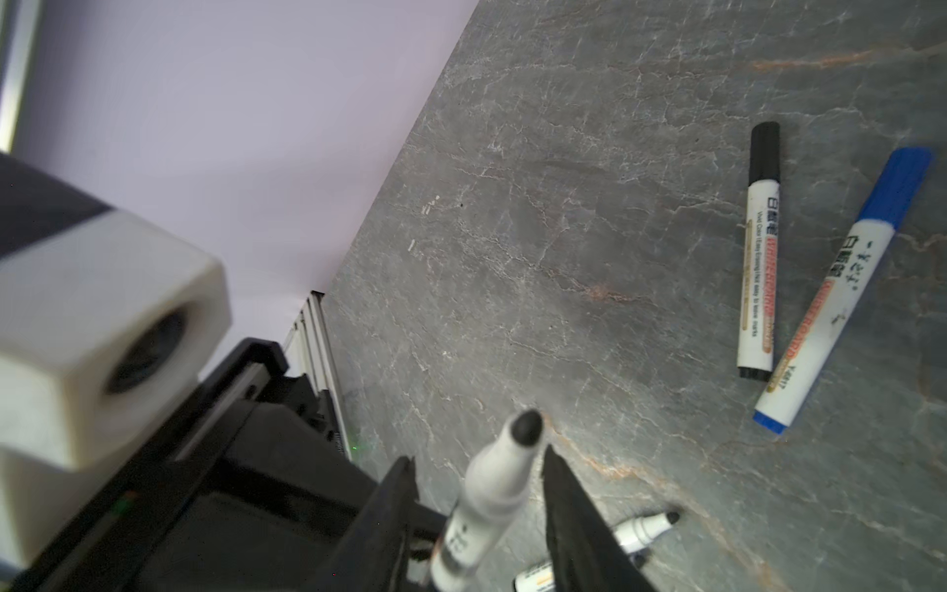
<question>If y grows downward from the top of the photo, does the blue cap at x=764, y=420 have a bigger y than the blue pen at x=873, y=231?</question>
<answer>Yes.</answer>
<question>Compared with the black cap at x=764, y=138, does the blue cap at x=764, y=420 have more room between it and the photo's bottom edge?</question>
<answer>No.</answer>
